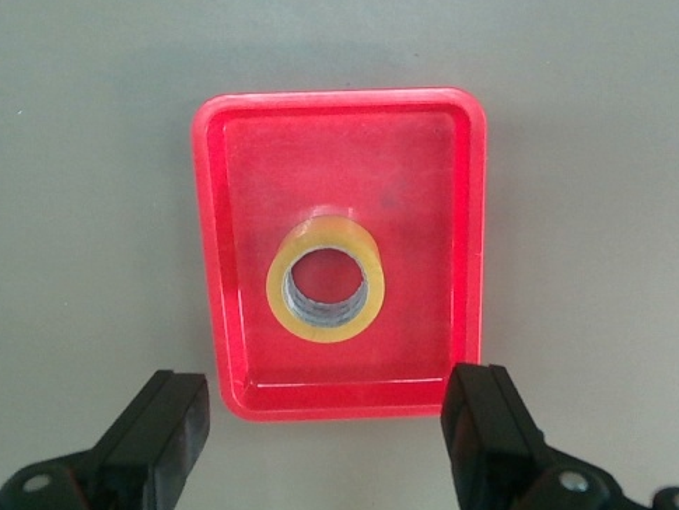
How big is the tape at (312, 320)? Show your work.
True size: about 11.9 cm
Edge pixels: (325, 216), (325, 342)
Apparent size = 342 - 216 = 126 px
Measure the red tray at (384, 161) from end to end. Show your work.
True size: about 33.3 cm
Edge pixels: (338, 91), (347, 417)
Apparent size = sqrt((347 - 338)^2 + (417 - 91)^2) = 326 px
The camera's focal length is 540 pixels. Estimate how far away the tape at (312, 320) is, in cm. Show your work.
Depth = focal length * true size / apparent size = 540 * 11.9 / 126 = 51.0 cm
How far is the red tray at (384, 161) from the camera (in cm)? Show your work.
Depth = focal length * true size / apparent size = 540 * 33.3 / 326 = 55.2 cm
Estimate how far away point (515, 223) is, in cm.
54.0
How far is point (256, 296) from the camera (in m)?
0.56
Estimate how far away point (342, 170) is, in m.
0.52
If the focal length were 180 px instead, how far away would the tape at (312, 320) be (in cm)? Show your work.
Depth = focal length * true size / apparent size = 180 * 11.9 / 126 = 17.0 cm
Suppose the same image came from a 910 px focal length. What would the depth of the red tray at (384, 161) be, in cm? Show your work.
Depth = focal length * true size / apparent size = 910 * 33.3 / 326 = 93.0 cm
